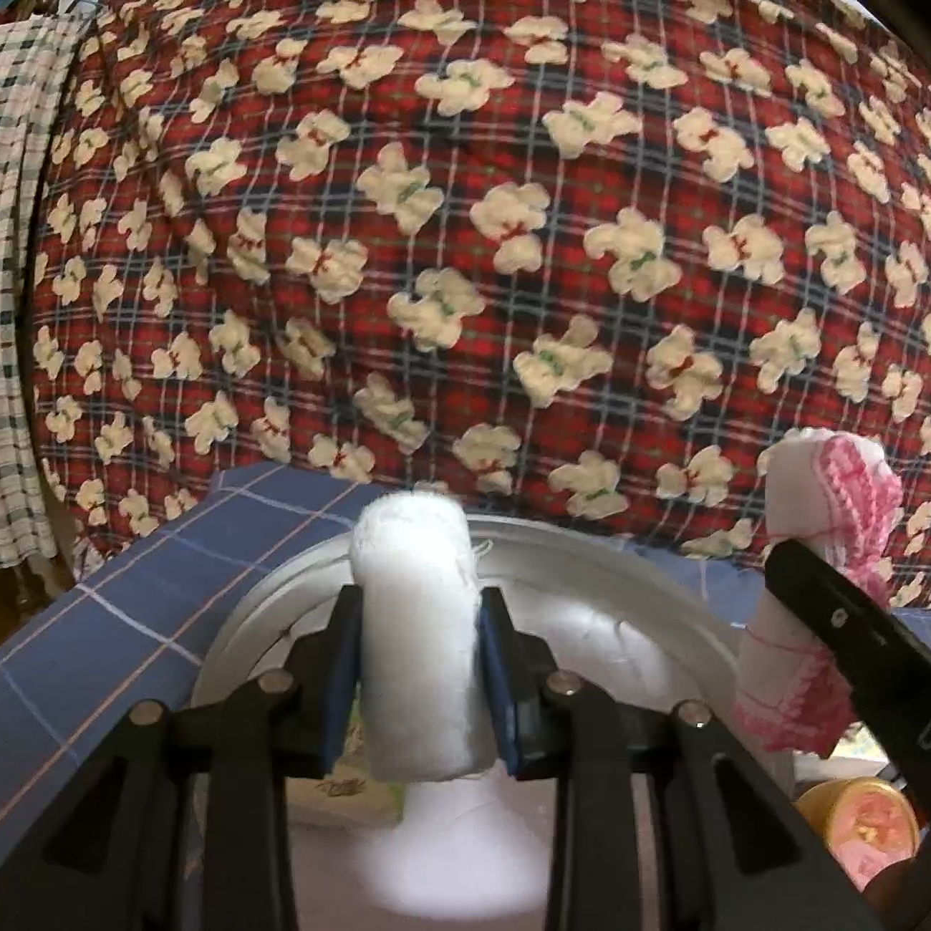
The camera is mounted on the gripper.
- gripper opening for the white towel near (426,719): 1.1 inches
